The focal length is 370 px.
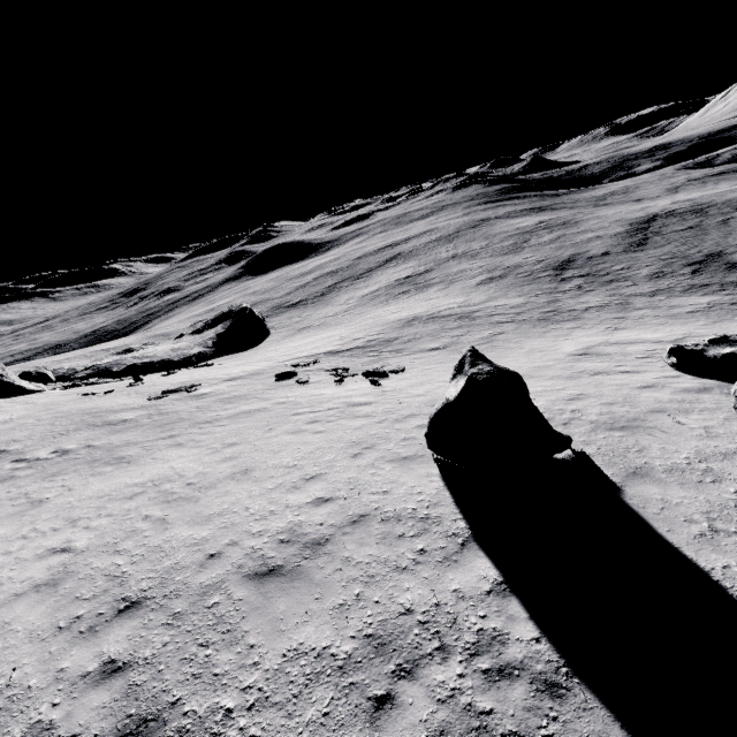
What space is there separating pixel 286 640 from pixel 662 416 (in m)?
10.9

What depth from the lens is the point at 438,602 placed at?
547 cm

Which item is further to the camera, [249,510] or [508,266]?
[508,266]

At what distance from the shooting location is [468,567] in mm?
5973

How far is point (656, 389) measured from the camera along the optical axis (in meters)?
12.5

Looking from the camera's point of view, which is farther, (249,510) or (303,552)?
(249,510)

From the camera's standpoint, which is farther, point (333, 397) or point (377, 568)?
point (333, 397)

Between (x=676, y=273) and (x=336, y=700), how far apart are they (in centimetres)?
3891

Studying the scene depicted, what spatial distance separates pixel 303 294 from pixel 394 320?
45.7 metres

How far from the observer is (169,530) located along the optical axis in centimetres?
800

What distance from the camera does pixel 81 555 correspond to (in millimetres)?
7652

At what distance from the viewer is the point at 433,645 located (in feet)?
16.1

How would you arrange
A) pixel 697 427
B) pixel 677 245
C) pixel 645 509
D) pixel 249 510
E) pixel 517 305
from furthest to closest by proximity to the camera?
pixel 677 245
pixel 517 305
pixel 697 427
pixel 249 510
pixel 645 509

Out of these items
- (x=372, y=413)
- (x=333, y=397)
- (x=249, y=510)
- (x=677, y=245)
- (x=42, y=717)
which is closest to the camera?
(x=42, y=717)

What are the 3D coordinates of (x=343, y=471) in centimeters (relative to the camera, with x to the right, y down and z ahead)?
(-62, 258, 921)

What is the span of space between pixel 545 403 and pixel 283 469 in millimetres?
8483

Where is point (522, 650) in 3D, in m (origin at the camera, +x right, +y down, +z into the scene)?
(1.96, 3.59, 4.70)

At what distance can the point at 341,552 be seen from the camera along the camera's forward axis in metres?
6.66

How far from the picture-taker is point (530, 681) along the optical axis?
4367mm

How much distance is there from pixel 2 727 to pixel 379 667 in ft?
16.1

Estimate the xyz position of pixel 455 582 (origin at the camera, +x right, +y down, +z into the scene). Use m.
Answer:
(1.36, 3.33, 5.75)

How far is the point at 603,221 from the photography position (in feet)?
169

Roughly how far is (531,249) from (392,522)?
51.2 meters
